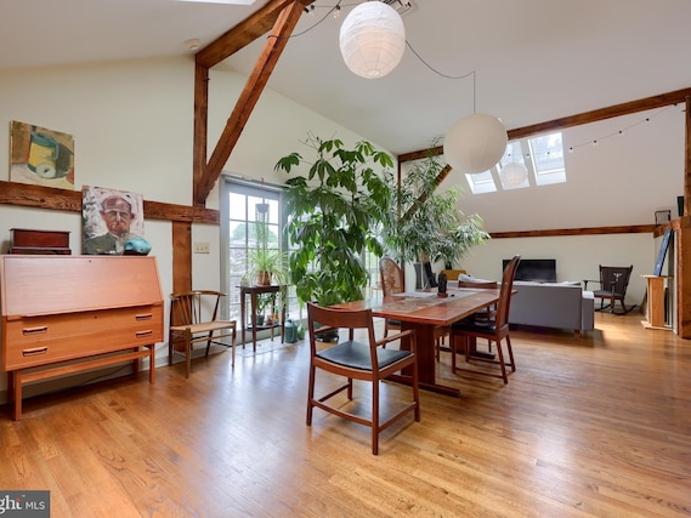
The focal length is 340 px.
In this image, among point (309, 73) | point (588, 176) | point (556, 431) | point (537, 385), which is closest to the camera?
point (556, 431)

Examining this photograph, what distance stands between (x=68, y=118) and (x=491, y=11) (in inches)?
140

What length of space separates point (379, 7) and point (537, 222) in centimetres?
686

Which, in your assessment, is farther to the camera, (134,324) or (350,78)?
(350,78)

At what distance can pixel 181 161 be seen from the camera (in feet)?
11.6

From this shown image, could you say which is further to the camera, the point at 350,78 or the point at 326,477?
the point at 350,78

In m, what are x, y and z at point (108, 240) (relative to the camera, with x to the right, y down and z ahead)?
(-2.05, -0.16, 3.00)

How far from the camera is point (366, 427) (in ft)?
6.92

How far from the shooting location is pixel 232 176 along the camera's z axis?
12.9 feet

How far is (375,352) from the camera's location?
185 cm

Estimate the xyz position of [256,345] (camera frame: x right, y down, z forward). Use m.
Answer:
(-1.04, 1.02, 4.03)

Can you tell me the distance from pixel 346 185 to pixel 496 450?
302 cm

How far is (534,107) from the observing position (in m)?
4.56

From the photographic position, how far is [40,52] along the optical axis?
248cm

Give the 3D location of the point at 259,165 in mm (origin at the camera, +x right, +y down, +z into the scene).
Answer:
(-1051, -1145, 4184)

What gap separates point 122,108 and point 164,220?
1029mm

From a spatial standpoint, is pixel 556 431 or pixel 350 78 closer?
pixel 556 431

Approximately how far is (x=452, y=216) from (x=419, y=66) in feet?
9.26

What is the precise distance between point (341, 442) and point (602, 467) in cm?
134

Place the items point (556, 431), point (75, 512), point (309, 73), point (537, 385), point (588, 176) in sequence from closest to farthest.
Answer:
point (75, 512) < point (556, 431) < point (537, 385) < point (309, 73) < point (588, 176)

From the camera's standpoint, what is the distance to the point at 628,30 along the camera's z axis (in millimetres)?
3007

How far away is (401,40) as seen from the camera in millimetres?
1862

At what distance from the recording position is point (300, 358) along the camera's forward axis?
3.55 m
